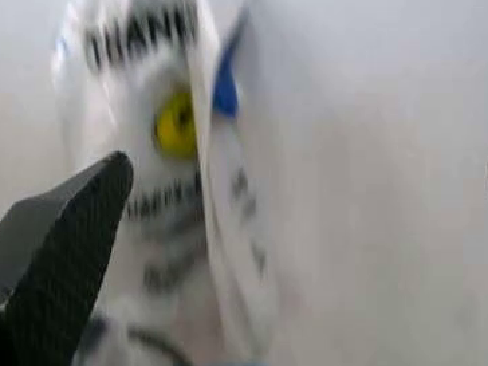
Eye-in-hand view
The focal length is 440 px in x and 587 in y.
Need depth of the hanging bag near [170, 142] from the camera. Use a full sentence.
The hanging bag near [170, 142] is at a depth of 0.501 m.
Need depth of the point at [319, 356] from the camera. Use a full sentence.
The point at [319, 356] is at a depth of 0.578 m.
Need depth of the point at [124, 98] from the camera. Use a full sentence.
The point at [124, 98] is at a depth of 0.485 m.
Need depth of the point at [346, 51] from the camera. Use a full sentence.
The point at [346, 51] is at a depth of 0.495 m.
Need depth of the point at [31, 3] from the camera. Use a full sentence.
The point at [31, 3] is at a depth of 0.529 m.
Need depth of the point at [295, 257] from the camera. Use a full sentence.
The point at [295, 257] is at a depth of 0.554 m.
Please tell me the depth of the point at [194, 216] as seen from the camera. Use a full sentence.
The distance between the lens and the point at [194, 216] is 0.521 m.
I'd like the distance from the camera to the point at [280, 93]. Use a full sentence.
The point at [280, 93] has a depth from the camera of 0.514 m.
